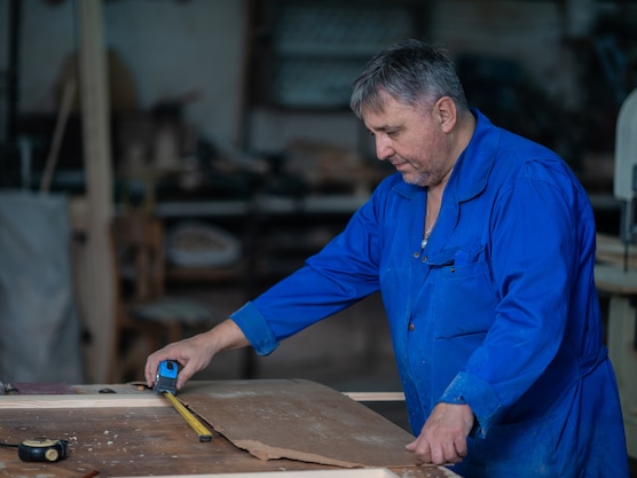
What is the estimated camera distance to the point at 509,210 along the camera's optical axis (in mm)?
2351

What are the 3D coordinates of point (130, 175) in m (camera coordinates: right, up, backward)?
(-1.38, 0.46, -7.99)

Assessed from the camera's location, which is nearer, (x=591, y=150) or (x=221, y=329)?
(x=221, y=329)

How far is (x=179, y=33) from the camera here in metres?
8.67

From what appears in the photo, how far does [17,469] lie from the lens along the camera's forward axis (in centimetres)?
207

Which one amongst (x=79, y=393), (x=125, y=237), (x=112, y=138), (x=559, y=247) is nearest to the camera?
(x=559, y=247)

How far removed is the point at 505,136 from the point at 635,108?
116cm

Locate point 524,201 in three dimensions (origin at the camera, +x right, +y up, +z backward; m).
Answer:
(0.44, 0.08, -2.34)

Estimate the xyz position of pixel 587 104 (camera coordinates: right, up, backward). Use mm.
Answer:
(2374, 1184, -9630)

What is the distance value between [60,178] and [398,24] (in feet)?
10.5

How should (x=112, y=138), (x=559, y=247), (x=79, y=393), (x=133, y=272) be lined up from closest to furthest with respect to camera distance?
1. (x=559, y=247)
2. (x=79, y=393)
3. (x=133, y=272)
4. (x=112, y=138)

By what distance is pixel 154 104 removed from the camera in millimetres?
8587

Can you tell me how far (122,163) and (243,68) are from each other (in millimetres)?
1349

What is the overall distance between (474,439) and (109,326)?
138 inches

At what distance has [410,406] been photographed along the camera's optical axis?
2.72 m

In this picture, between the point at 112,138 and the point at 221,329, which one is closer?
the point at 221,329

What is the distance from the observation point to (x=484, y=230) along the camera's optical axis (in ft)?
7.96

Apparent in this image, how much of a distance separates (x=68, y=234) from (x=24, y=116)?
279 centimetres

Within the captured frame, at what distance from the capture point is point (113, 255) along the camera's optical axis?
5.59 meters

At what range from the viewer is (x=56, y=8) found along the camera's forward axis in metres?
8.29

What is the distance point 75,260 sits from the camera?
19.3 feet

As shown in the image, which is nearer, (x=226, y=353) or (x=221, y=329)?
(x=221, y=329)

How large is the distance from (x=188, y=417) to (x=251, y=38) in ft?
21.9
